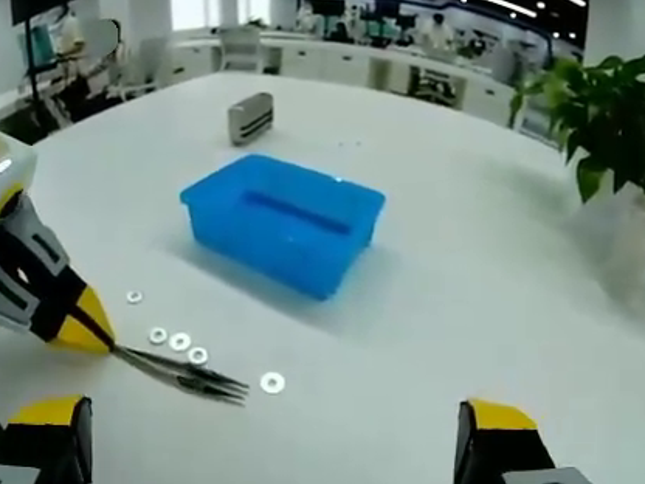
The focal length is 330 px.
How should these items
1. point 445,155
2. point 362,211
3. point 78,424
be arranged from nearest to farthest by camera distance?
1. point 78,424
2. point 362,211
3. point 445,155

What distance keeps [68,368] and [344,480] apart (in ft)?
0.703

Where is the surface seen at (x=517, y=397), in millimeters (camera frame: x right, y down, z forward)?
(163, 122, 210)

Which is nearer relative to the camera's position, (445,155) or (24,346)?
(24,346)

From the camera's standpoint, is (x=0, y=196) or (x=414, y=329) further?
(x=414, y=329)

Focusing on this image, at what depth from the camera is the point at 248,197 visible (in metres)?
0.380

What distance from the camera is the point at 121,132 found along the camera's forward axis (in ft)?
1.842

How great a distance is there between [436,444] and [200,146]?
0.523 meters

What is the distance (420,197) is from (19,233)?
44.5 centimetres

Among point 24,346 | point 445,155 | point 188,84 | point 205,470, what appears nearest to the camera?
point 205,470

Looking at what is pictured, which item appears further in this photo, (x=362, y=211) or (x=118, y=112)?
(x=118, y=112)

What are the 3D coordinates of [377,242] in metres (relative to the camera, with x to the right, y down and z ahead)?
(0.059, 0.001, 0.346)

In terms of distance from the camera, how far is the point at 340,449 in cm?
17.7

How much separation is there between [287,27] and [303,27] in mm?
786

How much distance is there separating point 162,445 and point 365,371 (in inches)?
5.86

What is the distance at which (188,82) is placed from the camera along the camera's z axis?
3.146 feet

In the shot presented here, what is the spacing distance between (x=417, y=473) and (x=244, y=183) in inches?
13.13

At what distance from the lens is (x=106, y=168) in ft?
1.422

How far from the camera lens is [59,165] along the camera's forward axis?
0.440 meters

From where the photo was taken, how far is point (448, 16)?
13.609 ft

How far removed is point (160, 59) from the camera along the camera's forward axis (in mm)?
1969

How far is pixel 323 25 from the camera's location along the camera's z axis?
472.5cm

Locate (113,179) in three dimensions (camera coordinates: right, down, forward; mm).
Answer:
(-303, -95, 405)
